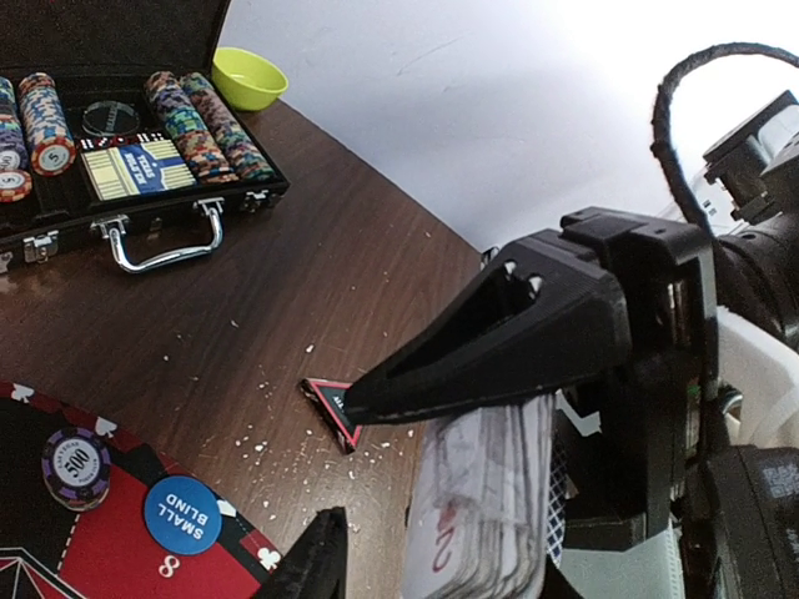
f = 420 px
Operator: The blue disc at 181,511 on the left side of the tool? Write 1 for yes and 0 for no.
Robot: 1
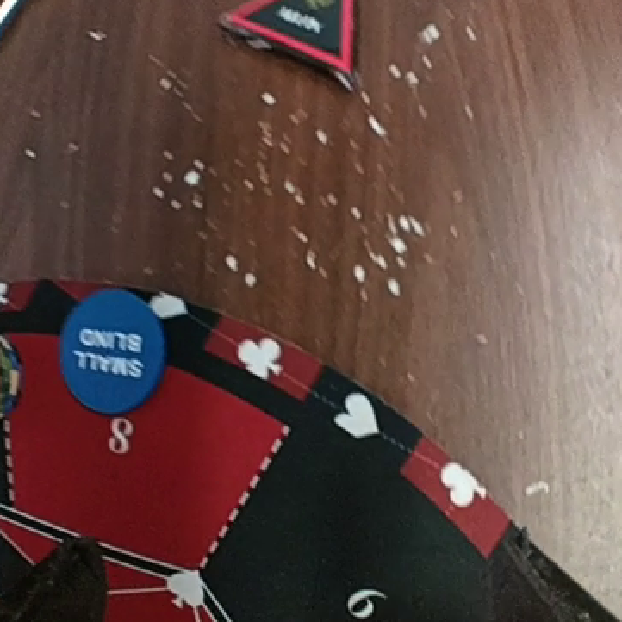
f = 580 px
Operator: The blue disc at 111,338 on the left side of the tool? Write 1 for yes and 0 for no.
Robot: 1
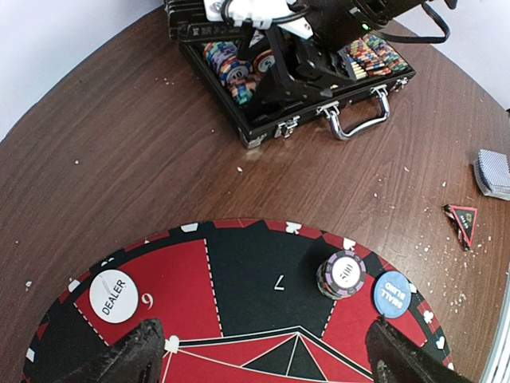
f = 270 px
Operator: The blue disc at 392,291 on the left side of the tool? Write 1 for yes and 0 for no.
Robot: 0
